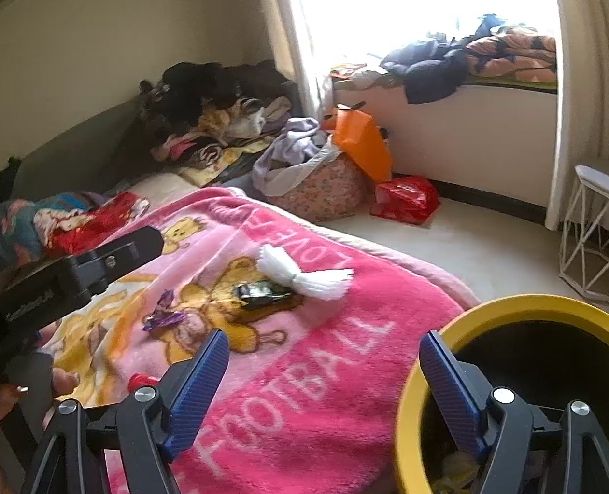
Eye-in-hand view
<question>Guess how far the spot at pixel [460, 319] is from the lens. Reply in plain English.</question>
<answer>In camera coordinates, the spot at pixel [460, 319] has a depth of 24.6 centimetres.</answer>
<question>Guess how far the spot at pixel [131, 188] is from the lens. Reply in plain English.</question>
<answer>In camera coordinates, the spot at pixel [131, 188] has a depth of 165.9 centimetres.</answer>
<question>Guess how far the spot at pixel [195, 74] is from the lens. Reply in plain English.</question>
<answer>In camera coordinates, the spot at pixel [195, 74] has a depth of 153.1 centimetres.</answer>
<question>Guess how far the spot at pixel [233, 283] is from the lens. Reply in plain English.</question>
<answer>In camera coordinates, the spot at pixel [233, 283] has a depth of 43.7 centimetres.</answer>
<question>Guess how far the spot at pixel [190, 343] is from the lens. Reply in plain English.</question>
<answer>In camera coordinates, the spot at pixel [190, 343] has a depth of 34.4 centimetres.</answer>
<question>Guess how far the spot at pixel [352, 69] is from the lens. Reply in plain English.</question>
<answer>In camera coordinates, the spot at pixel [352, 69] has a depth of 166.7 centimetres.</answer>
